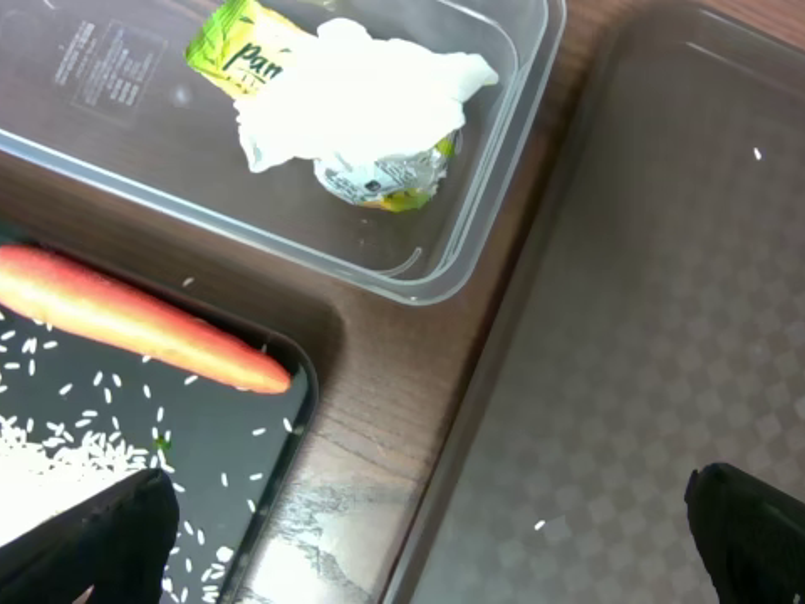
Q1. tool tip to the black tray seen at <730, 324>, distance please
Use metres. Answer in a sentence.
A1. I estimate 0.249m.

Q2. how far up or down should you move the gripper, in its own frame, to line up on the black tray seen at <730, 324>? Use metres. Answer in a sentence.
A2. It's 0.064m down.

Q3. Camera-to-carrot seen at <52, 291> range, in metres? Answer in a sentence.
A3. The camera is 0.229m from the carrot.

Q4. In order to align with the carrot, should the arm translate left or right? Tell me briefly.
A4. Confirmed: left.

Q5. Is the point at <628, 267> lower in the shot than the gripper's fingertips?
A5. No.

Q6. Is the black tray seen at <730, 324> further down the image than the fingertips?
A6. No.

